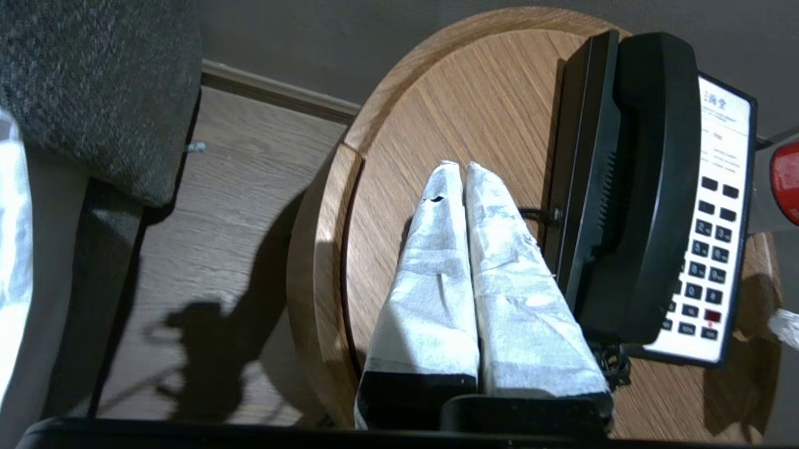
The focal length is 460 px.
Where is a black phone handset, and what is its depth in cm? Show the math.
Position in the image: (623, 188)
Opposite edges: (606, 342), (639, 35)
Apparent size = √((639 - 606)² + (342 - 35)²) = 309 px
Real size ≈ 19.3 cm
Depth = focal length · real size / apparent size = 460 · 19.3 / 309 = 28.7 cm
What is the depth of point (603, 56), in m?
0.30
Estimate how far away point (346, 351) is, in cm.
26.3
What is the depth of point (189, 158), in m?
0.87
